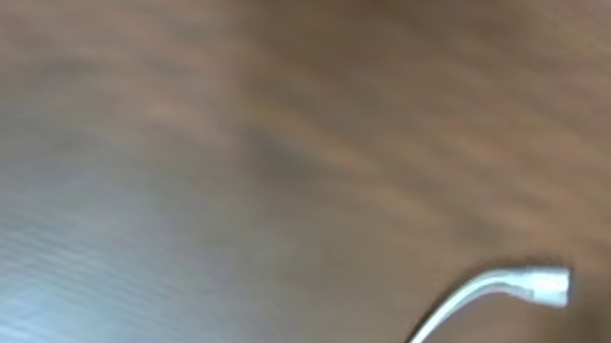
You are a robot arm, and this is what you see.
Is the point at <99, 135> out past 49 cm from the camera? Yes or no?

No.

Give the depth of the point at <602, 124> relative to the camera. Measure in centimetres.

25 cm.

So how far away from us is the point at <521, 56> in this picture, in centimetres?

24 cm.

Distance, the point at <263, 276> to the point at <521, 56>, in centimetres?

13 cm.

Estimate how far from the lens the point at <521, 70> is. Measure in centimetres.

24 cm.

Report the depth difference of the point at <565, 340> with respect to the point at <74, 83>. Measure in centimetres.

3 cm.

Is the point at <263, 276> more than 30 cm from where the picture was taken? Yes or no?

No.

